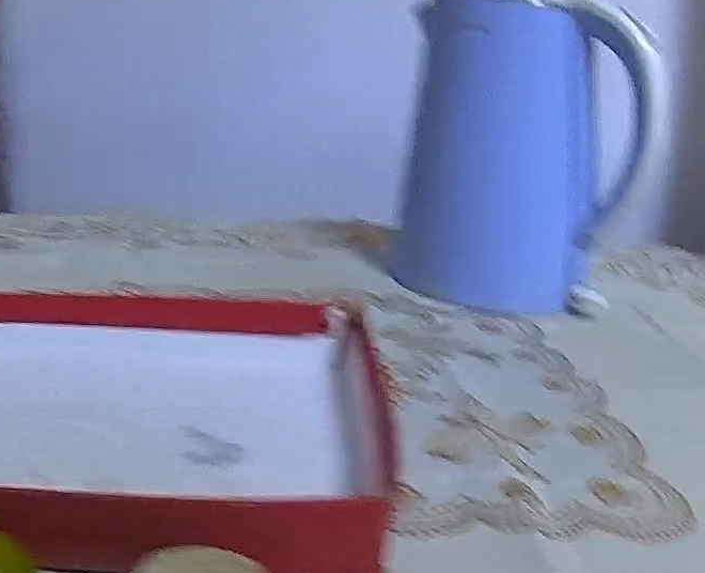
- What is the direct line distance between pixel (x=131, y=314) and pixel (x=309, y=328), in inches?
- 3.6 inches
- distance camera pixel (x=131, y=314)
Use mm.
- 404 millimeters
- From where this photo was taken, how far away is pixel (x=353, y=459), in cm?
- 32.3 centimeters
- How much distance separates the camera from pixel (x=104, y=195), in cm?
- 138.2 centimeters
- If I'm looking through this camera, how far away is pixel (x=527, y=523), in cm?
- 30.3 centimeters
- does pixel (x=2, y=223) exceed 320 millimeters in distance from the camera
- yes
